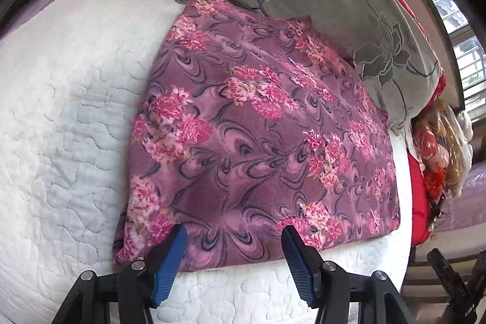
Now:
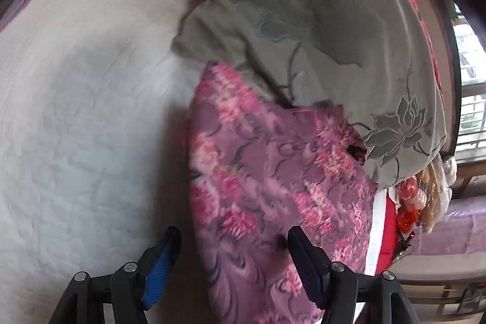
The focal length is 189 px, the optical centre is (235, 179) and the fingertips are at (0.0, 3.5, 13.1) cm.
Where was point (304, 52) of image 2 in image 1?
out of view
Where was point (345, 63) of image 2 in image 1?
out of view
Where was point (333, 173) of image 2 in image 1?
[319, 61]
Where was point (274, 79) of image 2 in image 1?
[248, 4]
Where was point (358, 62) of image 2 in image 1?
out of view
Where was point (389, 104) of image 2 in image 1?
[359, 19]
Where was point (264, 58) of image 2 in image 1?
out of view
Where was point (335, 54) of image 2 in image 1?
out of view
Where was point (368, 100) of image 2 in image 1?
[334, 15]
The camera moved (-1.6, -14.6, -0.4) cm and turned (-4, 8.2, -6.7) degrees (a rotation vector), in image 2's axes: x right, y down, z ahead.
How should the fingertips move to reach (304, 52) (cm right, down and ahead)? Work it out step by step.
Match in image 1: out of view, so can't triangulate
Depth: about 14.2 cm
Right of the camera: about 6.5 cm
Down from the camera: about -12.1 cm
Offset = (right, down, depth) - fingertips = (6.5, -12.1, 14.2) - (0.0, 3.5, 13.1) = (6.5, -15.6, 1.1) cm
Would the fingertips close on that exact spot? no
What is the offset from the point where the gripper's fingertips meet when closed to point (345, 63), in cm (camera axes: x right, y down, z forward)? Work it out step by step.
Match in image 1: out of view, so can't triangulate
Depth: about 14.8 cm
Right of the camera: about 11.7 cm
Down from the camera: about -12.3 cm
Offset = (right, down, depth) - fingertips = (11.7, -12.3, 14.8) - (0.0, 3.5, 13.1) = (11.7, -15.8, 1.7) cm
Would the fingertips close on that exact spot? no
